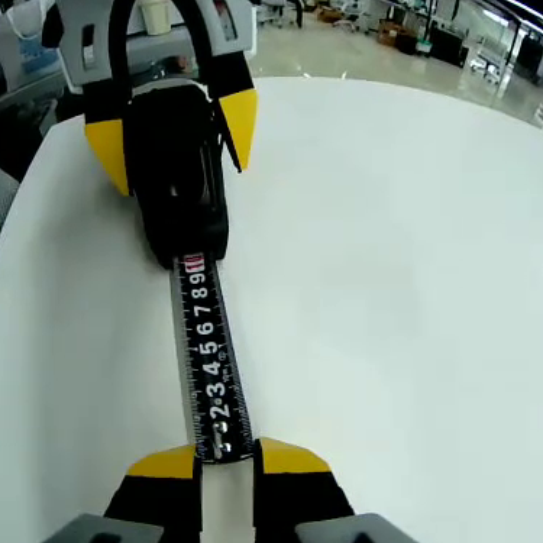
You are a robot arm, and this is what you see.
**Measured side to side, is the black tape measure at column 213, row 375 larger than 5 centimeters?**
no

